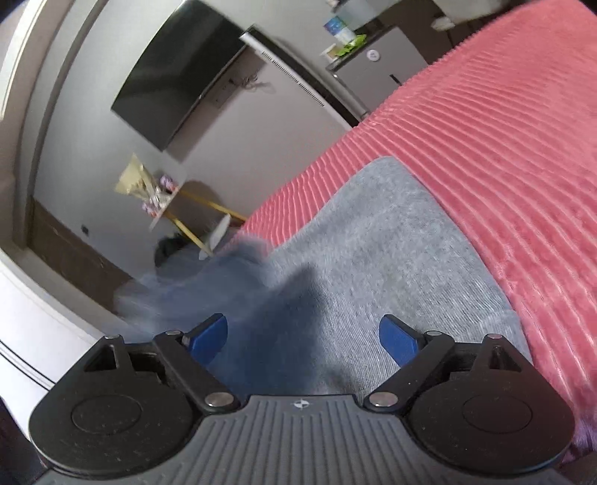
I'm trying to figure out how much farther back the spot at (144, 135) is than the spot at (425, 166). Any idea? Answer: Close to 52.0 inches.
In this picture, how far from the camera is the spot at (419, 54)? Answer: Around 38.1 inches.
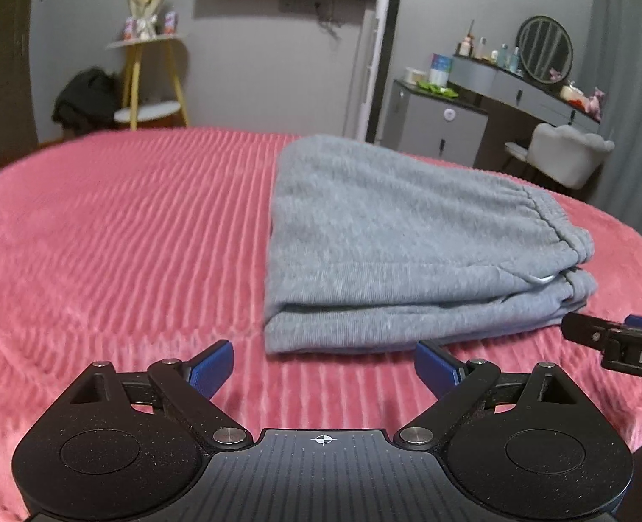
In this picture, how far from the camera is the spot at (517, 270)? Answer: Around 8.2 inches.
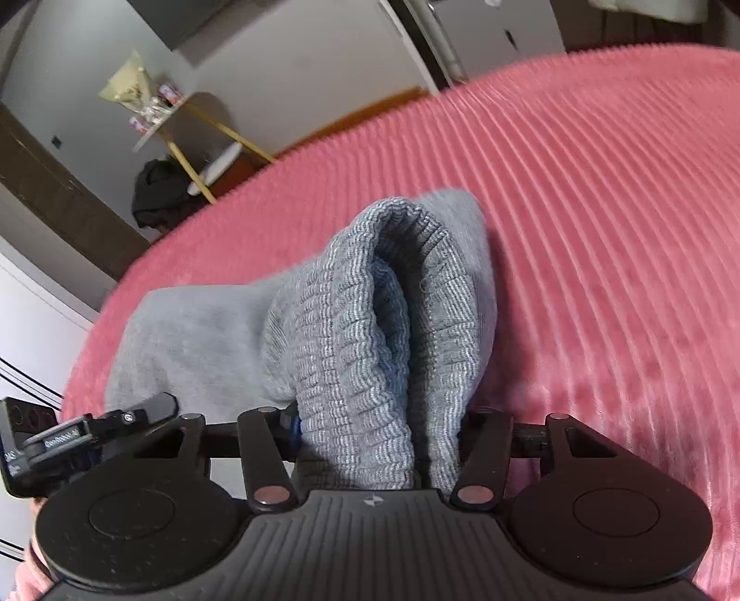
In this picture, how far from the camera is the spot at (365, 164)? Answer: Around 14.4 inches.
